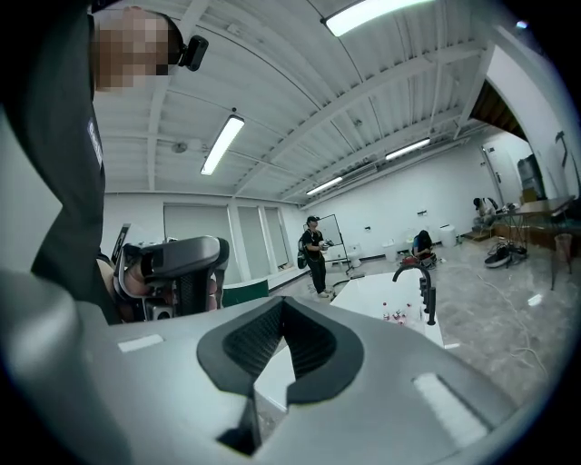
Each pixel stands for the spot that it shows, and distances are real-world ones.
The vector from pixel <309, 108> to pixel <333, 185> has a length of 11.0 ft.
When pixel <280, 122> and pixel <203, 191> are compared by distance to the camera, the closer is pixel <280, 122>.
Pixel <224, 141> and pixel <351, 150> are 9.5 ft apart.
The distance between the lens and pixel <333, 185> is 15.5 ft.
